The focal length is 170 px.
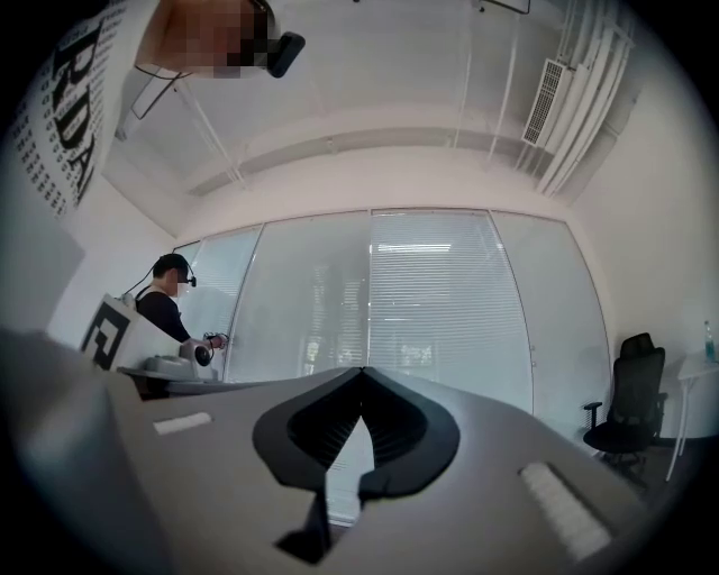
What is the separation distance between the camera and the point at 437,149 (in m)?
1.669

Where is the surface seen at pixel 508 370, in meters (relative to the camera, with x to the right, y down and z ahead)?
(0.931, 0.548, 0.797)

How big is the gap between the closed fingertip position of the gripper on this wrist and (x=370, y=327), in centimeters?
95.7

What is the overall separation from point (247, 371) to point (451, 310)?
1471mm

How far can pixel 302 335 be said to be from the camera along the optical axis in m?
1.070

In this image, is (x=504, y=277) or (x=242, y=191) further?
(x=242, y=191)

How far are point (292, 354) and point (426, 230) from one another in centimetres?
132.6

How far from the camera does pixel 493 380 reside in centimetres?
79.5

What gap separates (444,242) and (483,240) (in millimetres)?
350

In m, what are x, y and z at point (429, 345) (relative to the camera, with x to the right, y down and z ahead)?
(0.416, 0.374, 0.945)

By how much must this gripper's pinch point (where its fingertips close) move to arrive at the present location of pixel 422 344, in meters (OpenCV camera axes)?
(0.382, 0.314, 0.846)

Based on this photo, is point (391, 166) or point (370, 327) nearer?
point (370, 327)

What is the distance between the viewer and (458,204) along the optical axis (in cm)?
130.2

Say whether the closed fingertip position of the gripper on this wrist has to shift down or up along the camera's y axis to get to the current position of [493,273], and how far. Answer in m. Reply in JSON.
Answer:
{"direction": "up", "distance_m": 0.125}

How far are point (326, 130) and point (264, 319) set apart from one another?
1.940 m

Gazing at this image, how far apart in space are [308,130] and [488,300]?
228.3 centimetres

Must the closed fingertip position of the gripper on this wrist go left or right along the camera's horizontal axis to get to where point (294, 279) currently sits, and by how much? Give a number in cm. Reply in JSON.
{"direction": "left", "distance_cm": 48.9}

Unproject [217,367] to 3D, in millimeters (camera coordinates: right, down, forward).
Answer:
(-1151, 681, 1039)

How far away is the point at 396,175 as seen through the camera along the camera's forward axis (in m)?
1.517

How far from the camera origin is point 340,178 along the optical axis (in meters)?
1.588

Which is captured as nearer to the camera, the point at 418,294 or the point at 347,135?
the point at 418,294

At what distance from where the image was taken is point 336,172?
5.366 feet

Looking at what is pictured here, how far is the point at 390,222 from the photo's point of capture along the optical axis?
4.305 feet

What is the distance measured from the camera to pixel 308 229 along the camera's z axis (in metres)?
1.394

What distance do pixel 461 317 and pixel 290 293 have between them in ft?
3.887
